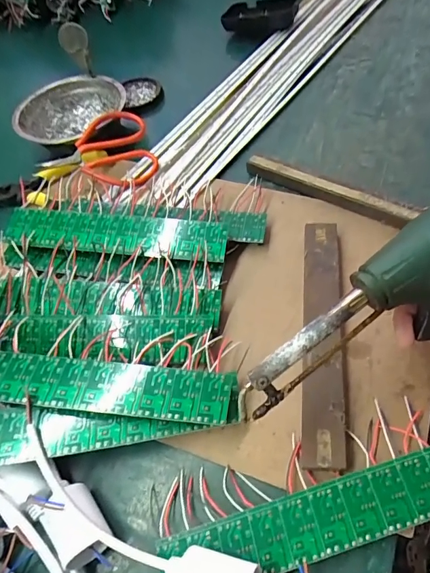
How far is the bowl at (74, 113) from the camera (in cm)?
47.9
